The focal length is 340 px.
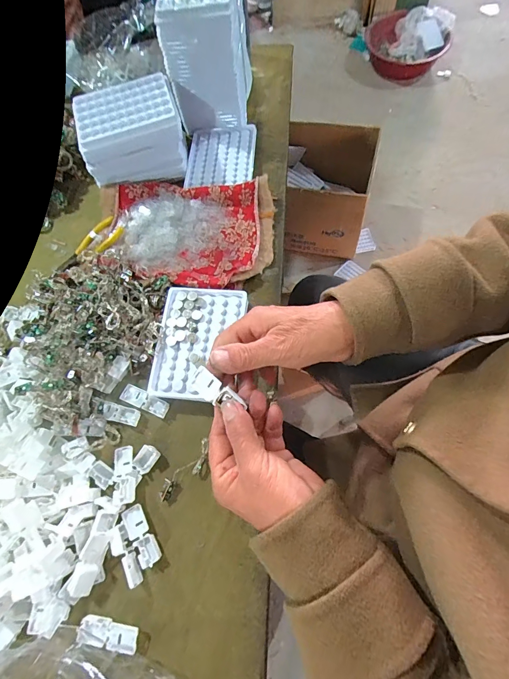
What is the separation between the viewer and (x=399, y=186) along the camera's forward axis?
1.300 m

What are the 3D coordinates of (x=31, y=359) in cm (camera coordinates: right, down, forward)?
(-25.2, 2.3, 38.8)

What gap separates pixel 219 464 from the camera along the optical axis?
277 millimetres

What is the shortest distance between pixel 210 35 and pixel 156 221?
21.8 centimetres

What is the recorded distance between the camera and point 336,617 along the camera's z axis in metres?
0.210

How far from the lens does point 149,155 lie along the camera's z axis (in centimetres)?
45.4

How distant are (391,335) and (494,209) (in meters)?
1.409

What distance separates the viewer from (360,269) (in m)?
1.202

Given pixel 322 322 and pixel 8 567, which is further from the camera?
pixel 8 567

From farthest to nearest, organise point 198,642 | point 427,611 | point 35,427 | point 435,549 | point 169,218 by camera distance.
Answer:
point 169,218, point 35,427, point 198,642, point 427,611, point 435,549

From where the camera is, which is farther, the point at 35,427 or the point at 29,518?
the point at 35,427

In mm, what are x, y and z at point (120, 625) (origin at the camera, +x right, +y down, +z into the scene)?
(-120, 256, 306)

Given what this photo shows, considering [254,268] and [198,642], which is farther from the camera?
[254,268]

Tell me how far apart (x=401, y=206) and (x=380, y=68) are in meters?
0.701

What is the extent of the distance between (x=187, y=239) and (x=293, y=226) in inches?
29.70

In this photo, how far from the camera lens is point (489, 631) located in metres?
0.160

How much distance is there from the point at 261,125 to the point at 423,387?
17.66 inches

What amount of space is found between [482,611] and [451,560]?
2.6 cm

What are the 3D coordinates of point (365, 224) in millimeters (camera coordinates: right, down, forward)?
(409, -423, 1262)

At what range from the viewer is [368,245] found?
4.063ft

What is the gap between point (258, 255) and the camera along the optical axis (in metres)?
0.432

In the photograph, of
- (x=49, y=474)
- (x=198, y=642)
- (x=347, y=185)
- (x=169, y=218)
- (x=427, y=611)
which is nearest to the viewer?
(x=427, y=611)

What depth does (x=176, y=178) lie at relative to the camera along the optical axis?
49.6 cm
